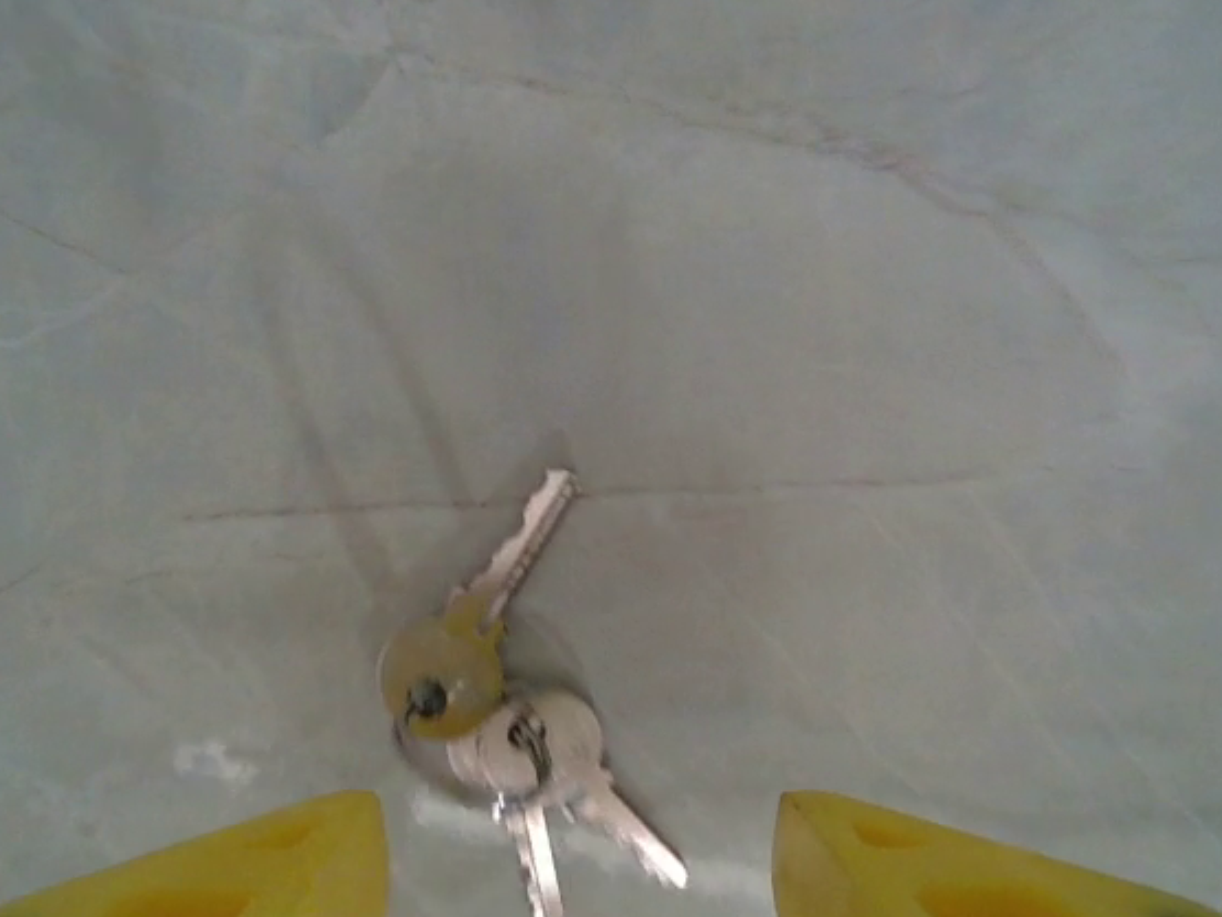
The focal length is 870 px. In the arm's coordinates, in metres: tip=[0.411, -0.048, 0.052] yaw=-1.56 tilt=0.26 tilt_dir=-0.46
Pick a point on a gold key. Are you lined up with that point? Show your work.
Gold key: pixel (438, 671)
Going straight down, the gripper lands at: (558, 729)
Error right in the picture ≈ -0.016 m
Error up in the picture ≈ 0.010 m
Picture right, in the arm's axes = (cos(yaw), sin(yaw)) = (cos(-1.56), sin(-1.56)) = (0.011, -1.000)
Picture up, in the arm's axes = (-sin(yaw), cos(yaw)) = (1.000, 0.011)
Move = error right × picture right + error up × picture up = -0.016 × (0.011, -1.000) + 0.010 × (1.000, 0.011) = (0.010, 0.016) m
Goal = tip + move = (0.411, -0.048) + (0.010, 0.016) = (0.421, -0.032) m
Length of the move = √(0.010² + 0.016²) = 0.019 m
Lined up (within 0.02 m)? 0.019 < 0.02, so yes
